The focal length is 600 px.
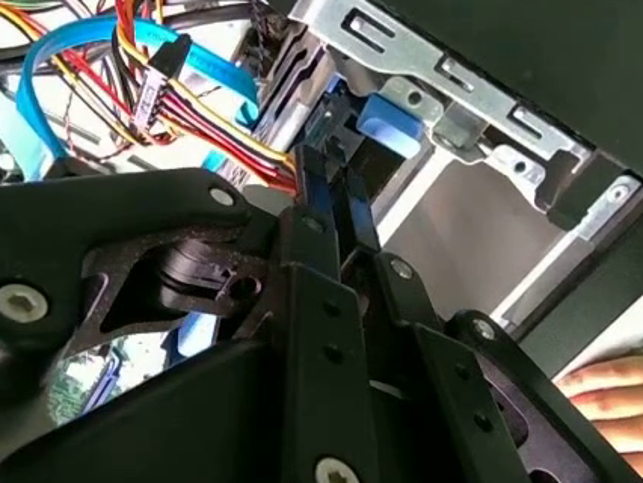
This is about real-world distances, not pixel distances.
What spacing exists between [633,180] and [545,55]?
4.7 cm

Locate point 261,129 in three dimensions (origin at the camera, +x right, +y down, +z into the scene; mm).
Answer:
(-21, -39, 208)

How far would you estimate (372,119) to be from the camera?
0.499 feet

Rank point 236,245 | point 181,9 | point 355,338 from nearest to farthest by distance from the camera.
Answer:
point 355,338 → point 236,245 → point 181,9

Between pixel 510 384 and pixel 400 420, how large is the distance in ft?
0.10

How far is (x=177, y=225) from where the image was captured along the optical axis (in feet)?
0.33

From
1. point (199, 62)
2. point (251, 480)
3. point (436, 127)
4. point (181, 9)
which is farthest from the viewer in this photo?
point (181, 9)

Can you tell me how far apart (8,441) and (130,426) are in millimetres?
14

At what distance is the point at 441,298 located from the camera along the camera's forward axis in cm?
25.0

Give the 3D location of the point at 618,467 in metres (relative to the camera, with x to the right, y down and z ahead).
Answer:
(0.048, 0.036, 0.100)

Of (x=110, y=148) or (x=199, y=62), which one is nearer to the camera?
(x=199, y=62)

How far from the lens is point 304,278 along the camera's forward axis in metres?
0.10

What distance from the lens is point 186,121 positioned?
154 mm

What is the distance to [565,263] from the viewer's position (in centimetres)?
17.2

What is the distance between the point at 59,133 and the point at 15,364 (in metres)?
0.27

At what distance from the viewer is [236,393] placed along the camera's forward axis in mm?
80

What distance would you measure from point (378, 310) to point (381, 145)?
0.06 m

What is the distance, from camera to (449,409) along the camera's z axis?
0.285 ft

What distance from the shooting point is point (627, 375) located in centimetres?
40.6

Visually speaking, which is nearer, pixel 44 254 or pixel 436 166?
pixel 44 254

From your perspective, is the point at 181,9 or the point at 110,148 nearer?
the point at 181,9

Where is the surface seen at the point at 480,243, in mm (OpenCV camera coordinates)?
(62, 1, 239)

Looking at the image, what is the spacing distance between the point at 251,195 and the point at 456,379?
0.06m
